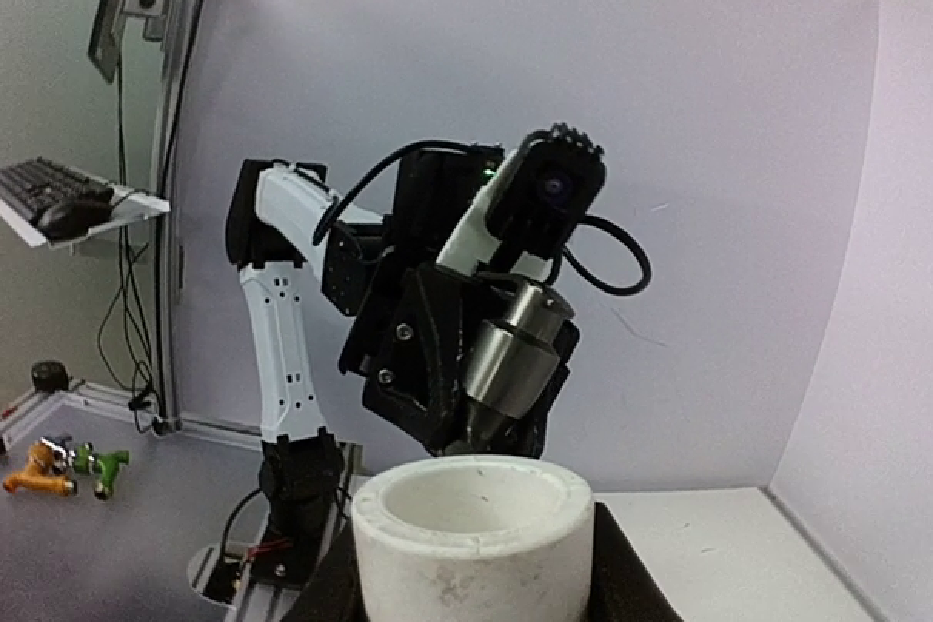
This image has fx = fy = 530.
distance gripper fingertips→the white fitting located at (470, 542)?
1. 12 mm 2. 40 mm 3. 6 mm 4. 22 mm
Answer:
2.
